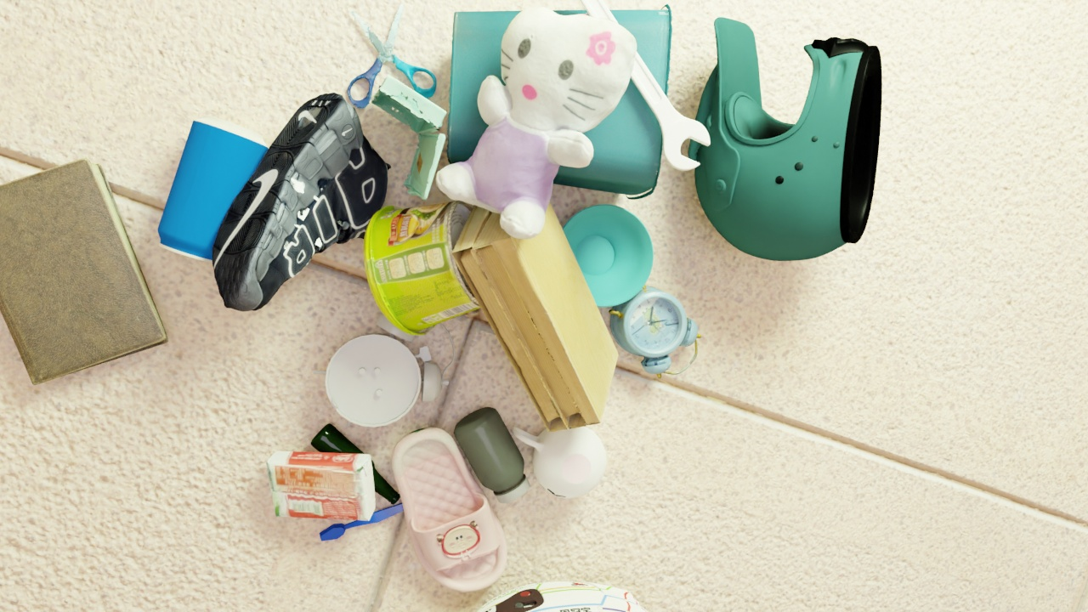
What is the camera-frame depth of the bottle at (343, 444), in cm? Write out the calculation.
Edge pixels: (316, 434), (399, 496)
Physical span across the view ≈ 12.3 cm
Span in pixels = sqrt((399 - 316)^2 + (496 - 434)^2) = 104 px
Focal length ≈ 780 px
Depth = focal length * physical span / span in pixels = 780 * 12.3 / 104 = 92.2 cm
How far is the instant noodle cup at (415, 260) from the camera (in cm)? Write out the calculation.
Edge pixels: (421, 206), (421, 333)
Physical span across the view ≈ 13.9 cm
Span in pixels = 333 - 206 = 127 px
Depth = focal length * physical span / span in pixels = 780 * 13.9 / 127 = 85.4 cm
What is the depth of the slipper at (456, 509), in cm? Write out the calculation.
Edge pixels: (405, 435), (484, 588)
Physical span across the view ≈ 20.4 cm
Span in pixels = sqrt((484 - 405)^2 + (588 - 435)^2) = 172 px
Depth = focal length * physical span / span in pixels = 780 * 20.4 / 172 = 92.5 cm
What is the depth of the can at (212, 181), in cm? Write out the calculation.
Edge pixels: (234, 124), (188, 255)
Physical span across the view ≈ 14.9 cm
Span in pixels = sqrt((234 - 188)^2 + (255 - 124)^2) = 139 px
Depth = focal length * physical span / span in pixels = 780 * 14.9 / 139 = 83.6 cm
